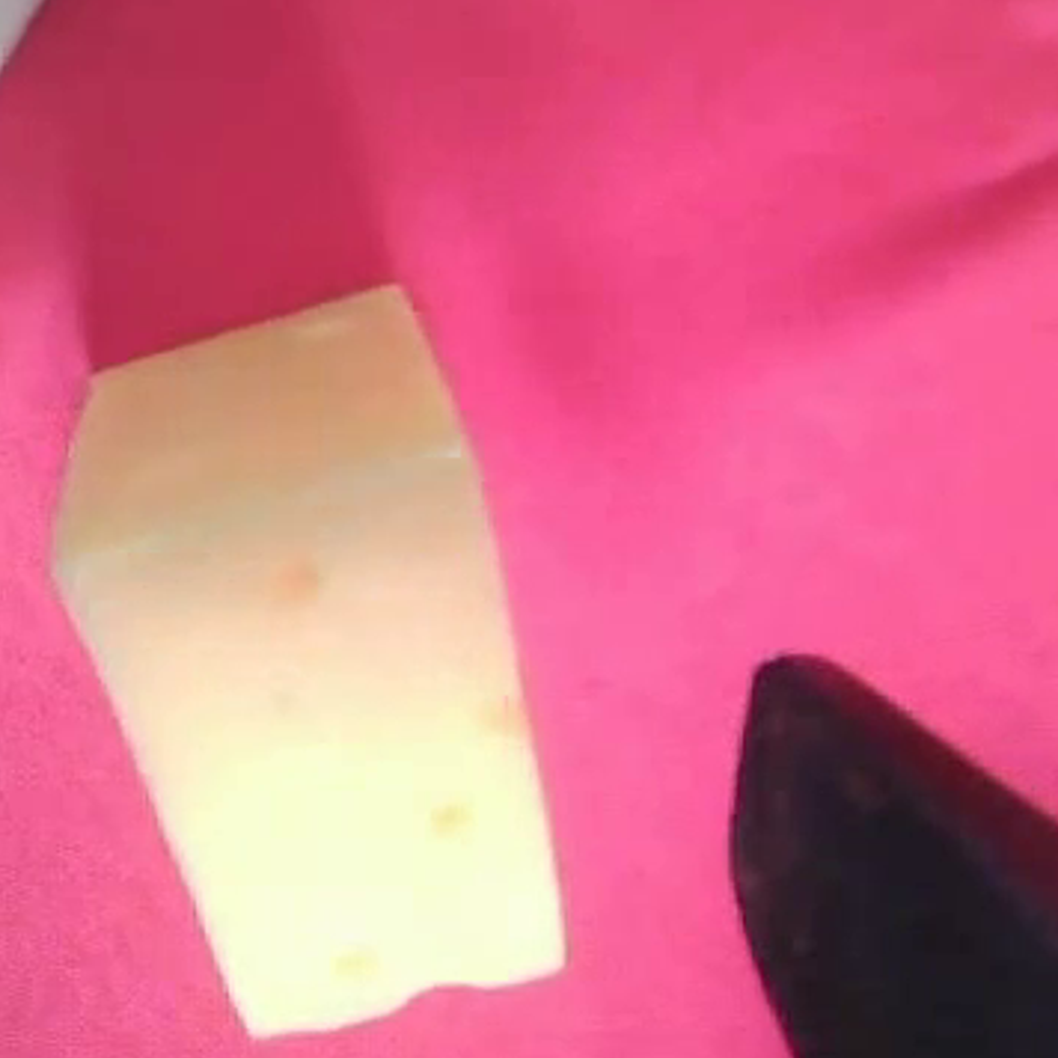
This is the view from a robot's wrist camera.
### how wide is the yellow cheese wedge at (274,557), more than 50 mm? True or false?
false

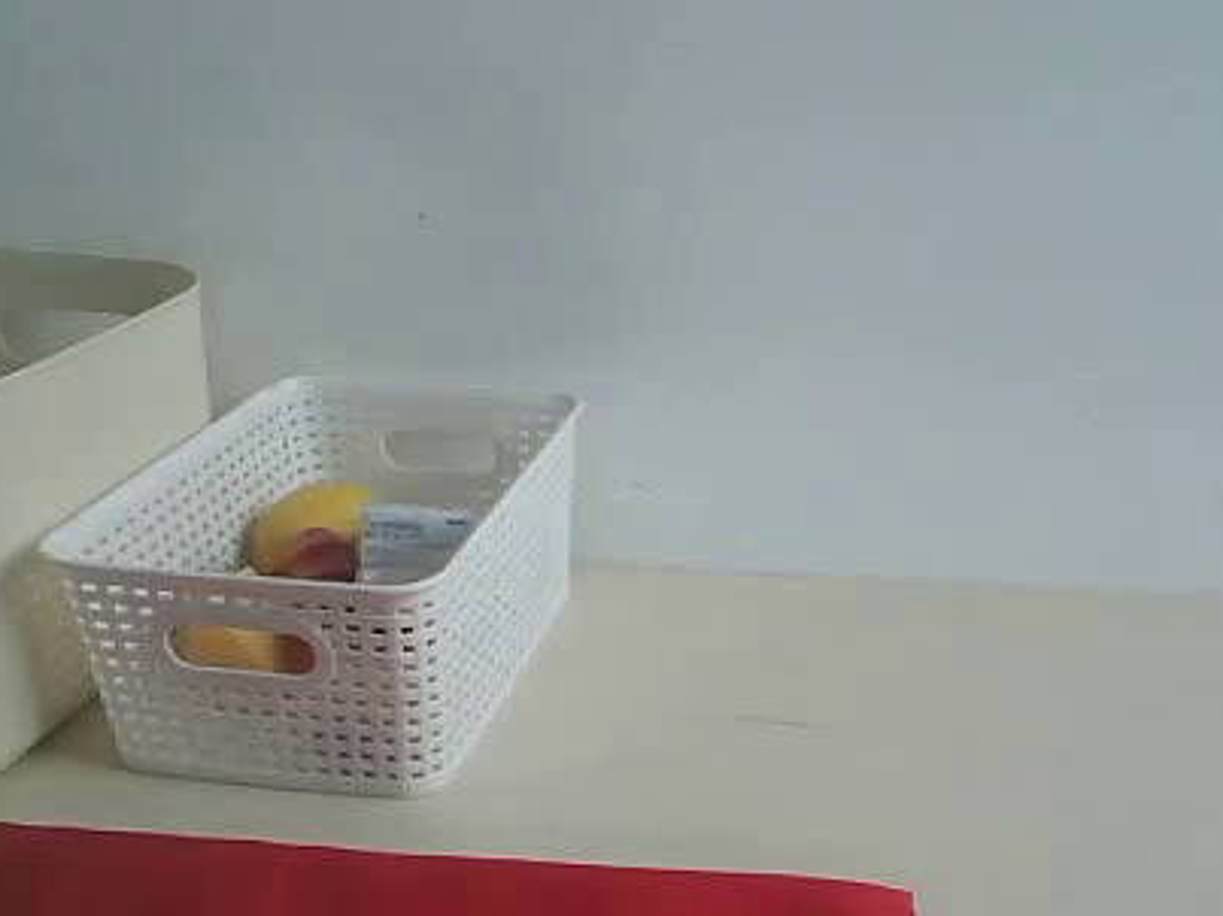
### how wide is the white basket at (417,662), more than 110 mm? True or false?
true

